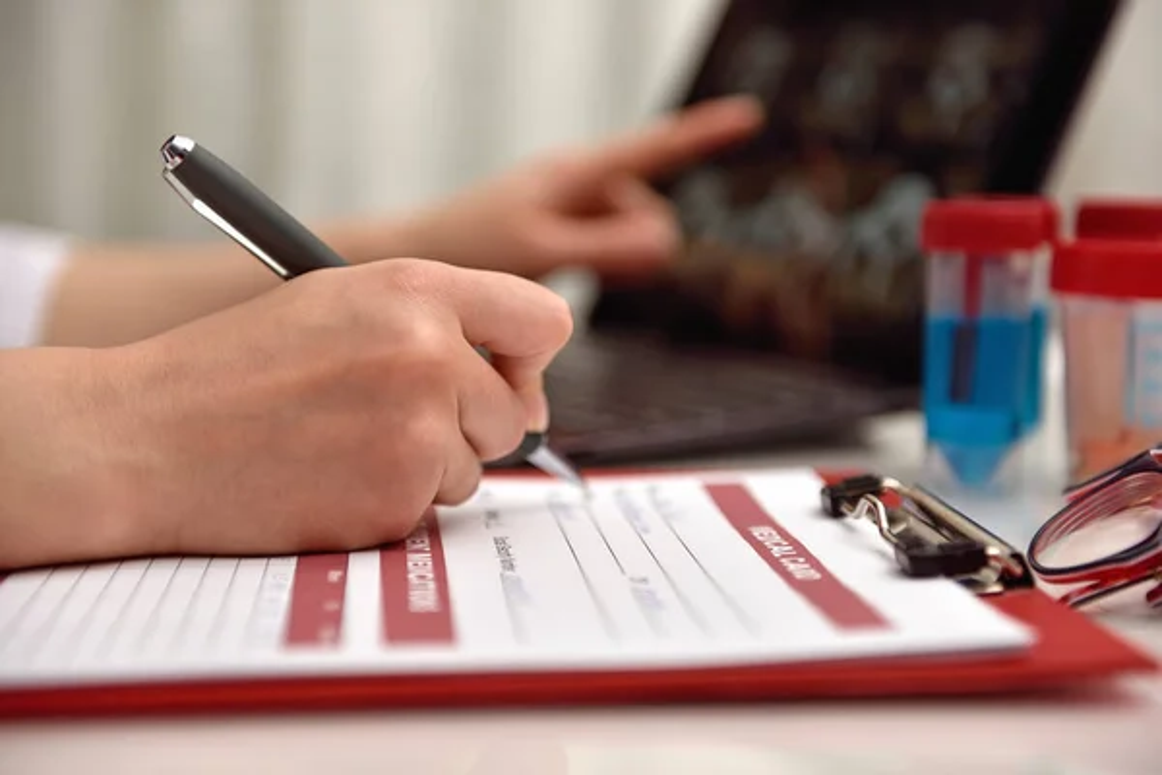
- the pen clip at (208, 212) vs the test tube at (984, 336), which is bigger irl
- Larger one: the test tube.
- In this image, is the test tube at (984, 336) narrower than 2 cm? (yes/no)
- no
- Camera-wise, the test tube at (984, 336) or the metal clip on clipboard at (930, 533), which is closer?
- The metal clip on clipboard is in front.
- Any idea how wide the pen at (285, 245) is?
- I'd estimate 1.3 cm.
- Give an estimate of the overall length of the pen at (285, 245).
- It measures roughly 13.3 cm.
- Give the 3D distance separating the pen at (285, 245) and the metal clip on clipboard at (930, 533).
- Approximately 17.5 cm.
